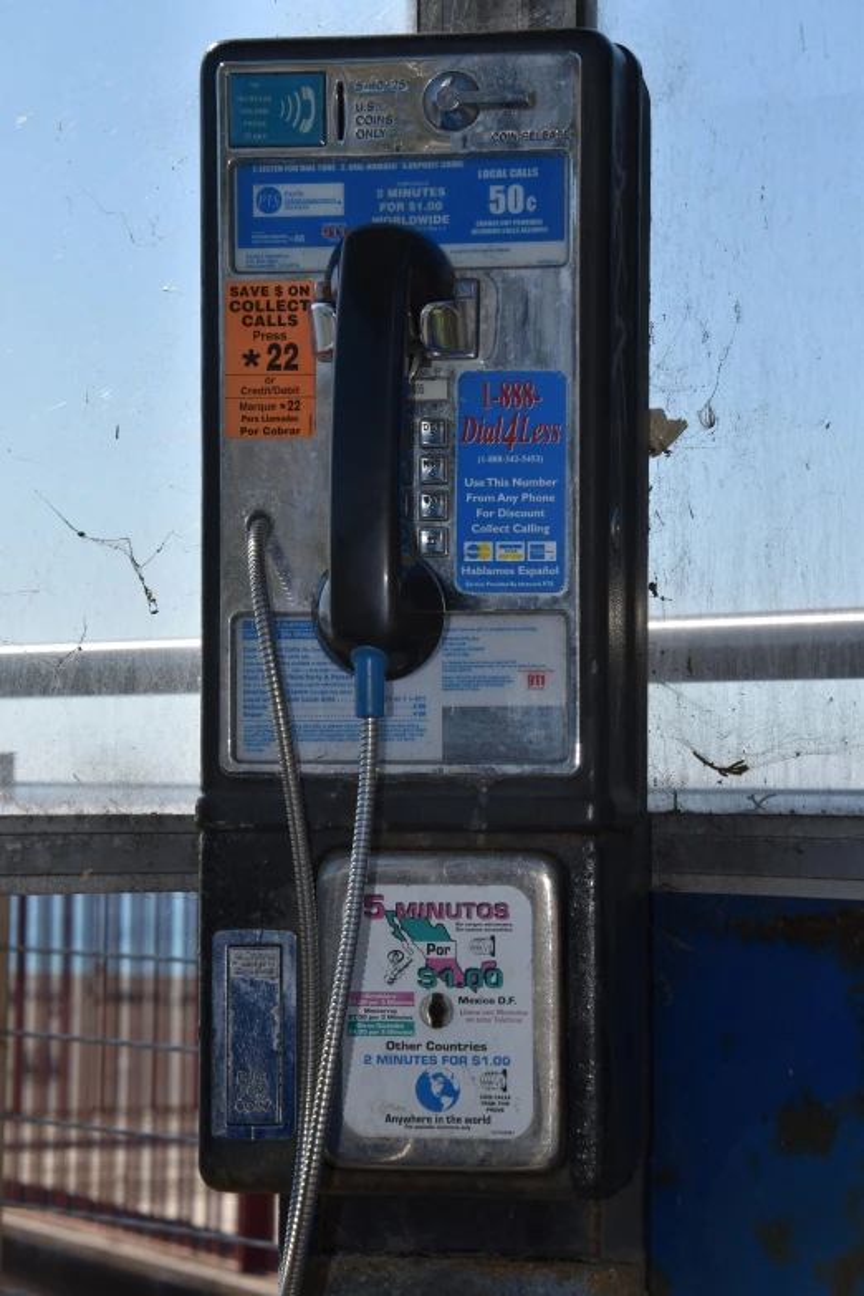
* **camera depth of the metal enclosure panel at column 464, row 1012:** 111 centimetres
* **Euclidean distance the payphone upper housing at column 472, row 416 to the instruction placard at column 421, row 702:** 13 centimetres
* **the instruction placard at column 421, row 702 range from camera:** 112 centimetres
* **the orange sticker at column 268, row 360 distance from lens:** 114 centimetres
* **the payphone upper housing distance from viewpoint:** 112 centimetres
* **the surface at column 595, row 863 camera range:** 111 centimetres
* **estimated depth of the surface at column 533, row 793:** 111 centimetres
